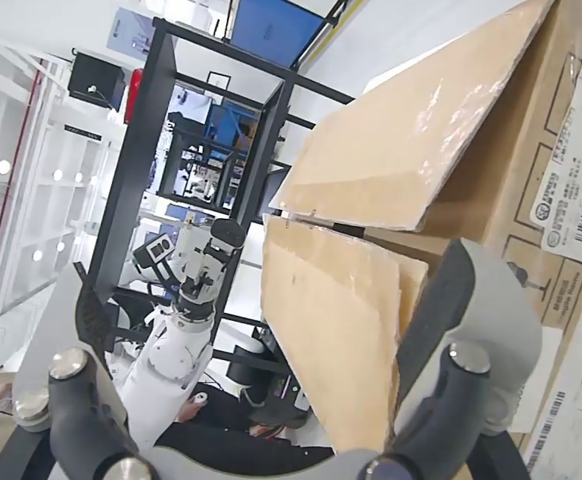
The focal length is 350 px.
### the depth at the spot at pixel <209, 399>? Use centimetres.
161.8

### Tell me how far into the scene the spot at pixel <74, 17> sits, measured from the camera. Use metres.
2.993

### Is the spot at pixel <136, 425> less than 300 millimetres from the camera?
no

